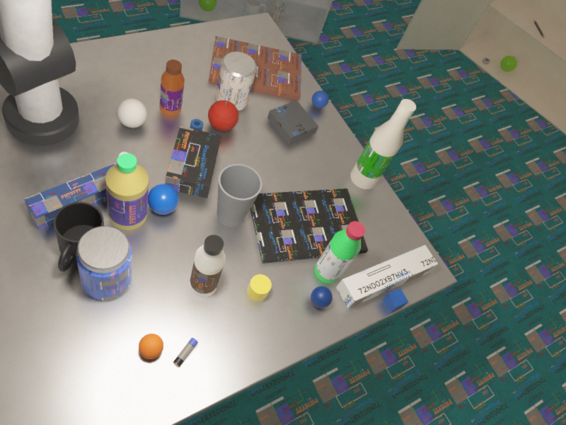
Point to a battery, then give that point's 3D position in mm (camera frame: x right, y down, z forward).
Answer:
[185, 352], at (-157, 226, 849)

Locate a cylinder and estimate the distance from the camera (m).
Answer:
(259, 287), 0.919 m

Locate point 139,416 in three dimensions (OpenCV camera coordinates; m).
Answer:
(-0.218, 0.308, 0.797)

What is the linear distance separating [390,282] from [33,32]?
2.406 feet

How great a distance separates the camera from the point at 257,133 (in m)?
1.15

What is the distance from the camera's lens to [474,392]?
170.7 cm

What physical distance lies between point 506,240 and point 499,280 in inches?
7.66

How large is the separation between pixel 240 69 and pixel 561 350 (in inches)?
60.89

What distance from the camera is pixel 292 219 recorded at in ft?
3.41

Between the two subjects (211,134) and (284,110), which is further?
(284,110)

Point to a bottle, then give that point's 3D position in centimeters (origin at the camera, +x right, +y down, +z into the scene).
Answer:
(126,193), at (-25.5, -3.1, 86.1)

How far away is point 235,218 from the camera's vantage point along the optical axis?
3.207 feet

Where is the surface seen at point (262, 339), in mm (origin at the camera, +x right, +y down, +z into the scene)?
(-36, 219, 906)

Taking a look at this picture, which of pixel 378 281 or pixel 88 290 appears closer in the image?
pixel 88 290

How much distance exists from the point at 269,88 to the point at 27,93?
1.686ft

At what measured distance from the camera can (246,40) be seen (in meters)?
1.30

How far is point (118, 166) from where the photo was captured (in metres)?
0.84

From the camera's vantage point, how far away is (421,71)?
99.30 inches

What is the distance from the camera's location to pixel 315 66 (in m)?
2.36

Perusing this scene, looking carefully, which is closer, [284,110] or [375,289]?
[375,289]
